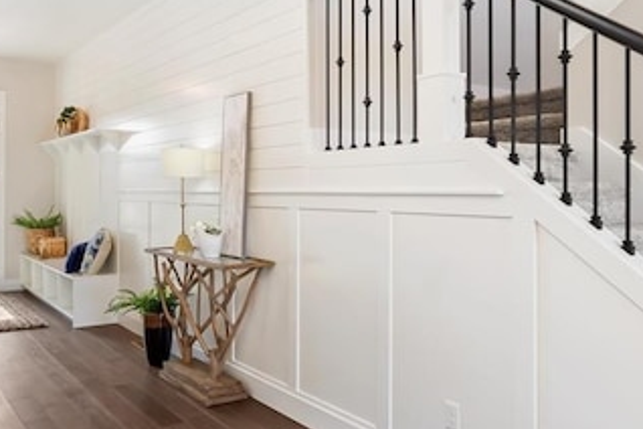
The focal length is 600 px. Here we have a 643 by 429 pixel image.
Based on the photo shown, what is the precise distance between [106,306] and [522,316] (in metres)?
4.26

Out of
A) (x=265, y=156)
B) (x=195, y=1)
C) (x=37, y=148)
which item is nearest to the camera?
(x=265, y=156)

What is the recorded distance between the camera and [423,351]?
114 inches

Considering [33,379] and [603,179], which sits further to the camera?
[33,379]

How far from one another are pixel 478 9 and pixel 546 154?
7.65 ft

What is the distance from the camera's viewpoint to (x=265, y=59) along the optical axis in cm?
377

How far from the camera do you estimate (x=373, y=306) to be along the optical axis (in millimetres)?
3136

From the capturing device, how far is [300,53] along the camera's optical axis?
11.5ft

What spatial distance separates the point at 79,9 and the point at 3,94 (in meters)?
2.73

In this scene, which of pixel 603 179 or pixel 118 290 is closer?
pixel 603 179

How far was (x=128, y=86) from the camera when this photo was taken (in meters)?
5.58

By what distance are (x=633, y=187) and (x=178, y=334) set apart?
2.86m

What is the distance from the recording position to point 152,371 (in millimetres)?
4297

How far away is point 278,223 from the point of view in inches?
147

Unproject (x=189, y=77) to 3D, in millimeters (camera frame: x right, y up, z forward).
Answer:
(-1046, 1072, 4582)

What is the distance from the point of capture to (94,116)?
6.35 m

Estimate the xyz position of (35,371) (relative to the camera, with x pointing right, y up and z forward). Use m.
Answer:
(-2.06, -1.13, 4.14)

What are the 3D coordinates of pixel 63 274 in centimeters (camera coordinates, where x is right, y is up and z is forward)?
(-255, -59, 569)

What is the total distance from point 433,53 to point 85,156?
4.64 m

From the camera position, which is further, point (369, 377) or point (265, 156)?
point (265, 156)

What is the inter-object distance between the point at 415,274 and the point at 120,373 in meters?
2.42

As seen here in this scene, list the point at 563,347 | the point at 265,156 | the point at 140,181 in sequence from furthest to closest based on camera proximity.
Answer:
the point at 140,181 > the point at 265,156 > the point at 563,347

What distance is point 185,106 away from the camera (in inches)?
183
